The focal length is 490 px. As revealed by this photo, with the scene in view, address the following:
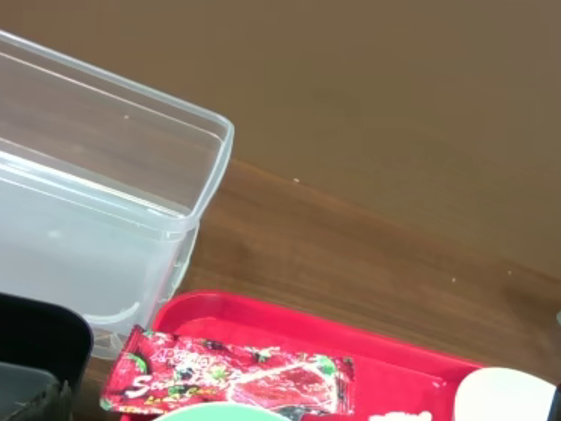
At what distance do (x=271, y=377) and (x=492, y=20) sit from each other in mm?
452

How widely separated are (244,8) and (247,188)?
7.49 inches

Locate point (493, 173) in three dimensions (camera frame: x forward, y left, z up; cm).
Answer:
(60.1, -26.8, 4.7)

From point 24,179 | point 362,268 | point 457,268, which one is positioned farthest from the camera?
point 457,268

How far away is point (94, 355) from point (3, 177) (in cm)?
11.2

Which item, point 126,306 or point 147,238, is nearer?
point 147,238

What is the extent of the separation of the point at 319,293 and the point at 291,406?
0.178 meters

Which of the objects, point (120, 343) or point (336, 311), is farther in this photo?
point (336, 311)

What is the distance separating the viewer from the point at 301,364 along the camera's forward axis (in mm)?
279

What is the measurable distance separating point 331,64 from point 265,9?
0.298ft

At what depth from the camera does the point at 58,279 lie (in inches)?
11.65

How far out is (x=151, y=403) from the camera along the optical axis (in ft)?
0.827

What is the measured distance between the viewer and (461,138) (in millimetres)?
584

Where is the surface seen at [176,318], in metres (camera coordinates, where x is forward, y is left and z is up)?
(0.330, 0.069, -0.073)

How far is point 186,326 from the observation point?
1.102ft

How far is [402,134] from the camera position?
58.5cm

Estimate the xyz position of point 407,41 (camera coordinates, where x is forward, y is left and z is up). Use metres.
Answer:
(0.537, -0.140, 0.184)

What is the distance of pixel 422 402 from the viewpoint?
354mm

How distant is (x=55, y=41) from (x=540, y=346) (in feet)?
2.032

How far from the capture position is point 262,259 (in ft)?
1.469

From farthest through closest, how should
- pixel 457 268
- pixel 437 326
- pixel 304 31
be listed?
pixel 457 268, pixel 304 31, pixel 437 326

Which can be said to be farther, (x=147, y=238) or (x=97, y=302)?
(x=97, y=302)

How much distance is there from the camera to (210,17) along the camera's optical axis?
1.764ft
